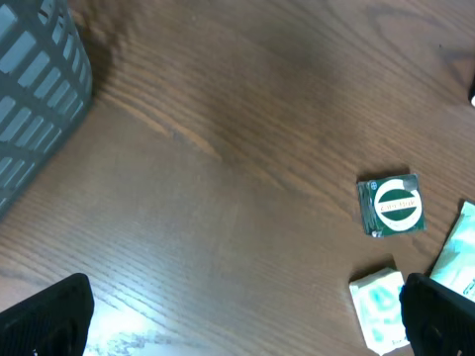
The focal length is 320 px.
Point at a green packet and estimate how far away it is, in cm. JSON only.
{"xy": [392, 209], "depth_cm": 34.5}
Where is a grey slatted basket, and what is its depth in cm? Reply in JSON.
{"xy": [9, 69], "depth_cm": 18.2}
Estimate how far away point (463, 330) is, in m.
0.067
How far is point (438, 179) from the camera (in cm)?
38.7
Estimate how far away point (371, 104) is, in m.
0.384
